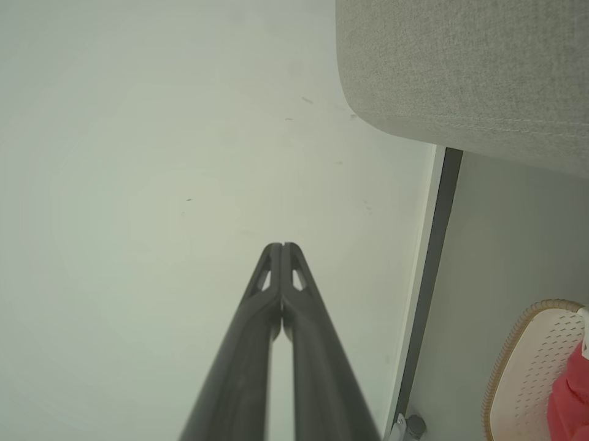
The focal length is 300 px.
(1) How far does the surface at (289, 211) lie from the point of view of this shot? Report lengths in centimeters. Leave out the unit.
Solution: 65
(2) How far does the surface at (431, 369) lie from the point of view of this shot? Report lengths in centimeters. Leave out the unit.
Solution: 83
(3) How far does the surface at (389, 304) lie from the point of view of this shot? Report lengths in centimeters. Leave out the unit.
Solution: 79
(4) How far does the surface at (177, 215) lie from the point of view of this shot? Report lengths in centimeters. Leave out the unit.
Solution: 62
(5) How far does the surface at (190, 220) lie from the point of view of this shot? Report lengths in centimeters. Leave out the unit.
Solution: 63
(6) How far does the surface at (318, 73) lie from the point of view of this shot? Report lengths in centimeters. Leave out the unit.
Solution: 55
